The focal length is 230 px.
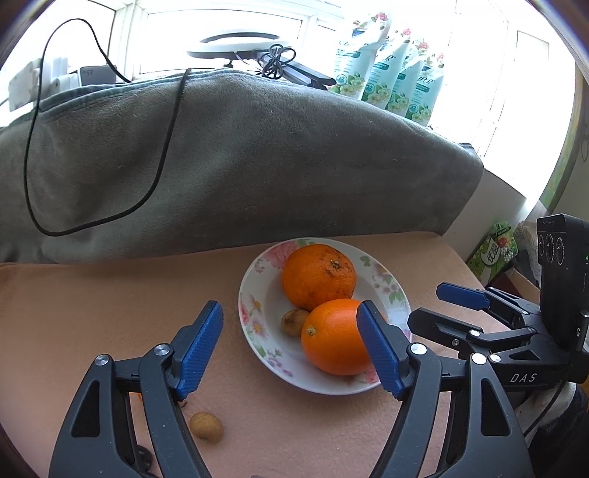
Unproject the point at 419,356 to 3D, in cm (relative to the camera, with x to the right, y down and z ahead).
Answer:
(4.8, 4.2, 6.7)

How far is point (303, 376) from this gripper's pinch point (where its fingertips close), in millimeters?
75

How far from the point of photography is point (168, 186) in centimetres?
17.3

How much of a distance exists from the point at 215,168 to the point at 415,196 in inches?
11.06

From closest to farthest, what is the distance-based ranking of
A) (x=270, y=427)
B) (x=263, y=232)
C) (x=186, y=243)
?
(x=270, y=427)
(x=186, y=243)
(x=263, y=232)

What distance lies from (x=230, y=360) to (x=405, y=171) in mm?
293

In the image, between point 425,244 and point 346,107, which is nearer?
point 346,107

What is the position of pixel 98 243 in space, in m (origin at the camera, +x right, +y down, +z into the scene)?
(-0.201, -0.001, 0.174)

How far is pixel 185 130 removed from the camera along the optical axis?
0.502ft

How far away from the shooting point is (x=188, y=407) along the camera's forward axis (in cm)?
13.4

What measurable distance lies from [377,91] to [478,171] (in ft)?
0.817

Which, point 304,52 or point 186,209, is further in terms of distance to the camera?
point 304,52

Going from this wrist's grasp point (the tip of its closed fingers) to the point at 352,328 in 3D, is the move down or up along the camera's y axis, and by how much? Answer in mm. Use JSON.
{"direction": "down", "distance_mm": 25}

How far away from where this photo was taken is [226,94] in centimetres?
14.7

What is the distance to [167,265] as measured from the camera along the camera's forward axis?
0.740ft

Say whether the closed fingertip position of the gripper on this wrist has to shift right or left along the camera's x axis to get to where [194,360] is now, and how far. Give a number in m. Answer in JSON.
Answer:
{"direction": "left", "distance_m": 0.037}

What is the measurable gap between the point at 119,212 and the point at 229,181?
114mm

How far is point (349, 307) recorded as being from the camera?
0.526ft

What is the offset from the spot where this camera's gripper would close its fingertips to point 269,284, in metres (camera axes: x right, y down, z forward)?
(-0.021, 0.005, 0.095)

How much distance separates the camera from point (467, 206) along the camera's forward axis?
16.30 inches

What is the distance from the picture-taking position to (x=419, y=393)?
0.164ft

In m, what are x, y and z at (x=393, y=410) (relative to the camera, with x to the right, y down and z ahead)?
(0.098, 0.159, 0.155)

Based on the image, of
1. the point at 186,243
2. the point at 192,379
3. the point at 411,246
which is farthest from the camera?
the point at 411,246

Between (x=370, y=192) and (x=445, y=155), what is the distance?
144 mm

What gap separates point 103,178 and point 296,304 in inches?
8.41

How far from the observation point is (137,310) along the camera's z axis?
18.2 cm

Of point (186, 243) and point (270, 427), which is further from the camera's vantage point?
point (186, 243)
